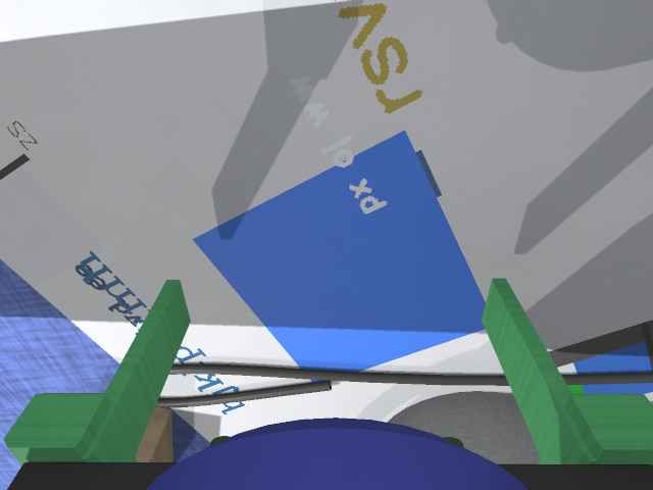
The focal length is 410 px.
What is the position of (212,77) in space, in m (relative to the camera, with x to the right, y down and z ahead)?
(-0.029, -0.043, 0.105)

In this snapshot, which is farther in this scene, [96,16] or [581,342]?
[581,342]

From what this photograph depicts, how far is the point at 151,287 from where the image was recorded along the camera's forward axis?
14.3 cm

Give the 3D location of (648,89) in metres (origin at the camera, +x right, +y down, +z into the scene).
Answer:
(0.079, -0.038, 0.101)

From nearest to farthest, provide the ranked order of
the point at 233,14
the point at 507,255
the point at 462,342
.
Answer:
the point at 233,14
the point at 507,255
the point at 462,342

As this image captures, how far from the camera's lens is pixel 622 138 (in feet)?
0.354

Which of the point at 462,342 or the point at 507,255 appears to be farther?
the point at 462,342

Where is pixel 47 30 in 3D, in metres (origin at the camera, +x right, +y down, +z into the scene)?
(-0.068, -0.052, 0.101)

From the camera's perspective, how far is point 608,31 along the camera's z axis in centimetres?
9.5

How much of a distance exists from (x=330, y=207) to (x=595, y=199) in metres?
0.075

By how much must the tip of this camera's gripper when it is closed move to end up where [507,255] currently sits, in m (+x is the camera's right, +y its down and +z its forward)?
(0.054, -0.013, 0.006)

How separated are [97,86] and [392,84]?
0.076 m

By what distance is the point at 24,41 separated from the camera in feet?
0.337

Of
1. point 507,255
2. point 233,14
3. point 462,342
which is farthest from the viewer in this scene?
point 462,342

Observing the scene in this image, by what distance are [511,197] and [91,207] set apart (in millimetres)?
125

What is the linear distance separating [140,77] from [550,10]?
99 mm

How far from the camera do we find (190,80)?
10.6cm

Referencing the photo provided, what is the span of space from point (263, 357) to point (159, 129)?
9.0 centimetres

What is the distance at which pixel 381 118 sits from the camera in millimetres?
108

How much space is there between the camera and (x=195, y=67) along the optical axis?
104mm

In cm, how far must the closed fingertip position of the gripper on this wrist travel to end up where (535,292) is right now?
6.7

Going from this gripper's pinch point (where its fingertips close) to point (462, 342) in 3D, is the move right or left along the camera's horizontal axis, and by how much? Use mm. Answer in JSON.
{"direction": "right", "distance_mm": 47}

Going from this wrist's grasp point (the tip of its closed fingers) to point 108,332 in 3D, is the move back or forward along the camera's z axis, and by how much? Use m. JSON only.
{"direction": "forward", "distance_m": 0.033}

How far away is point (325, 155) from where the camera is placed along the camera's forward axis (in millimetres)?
115

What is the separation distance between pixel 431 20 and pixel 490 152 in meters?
0.037

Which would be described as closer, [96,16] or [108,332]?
[96,16]

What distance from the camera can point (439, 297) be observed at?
139mm
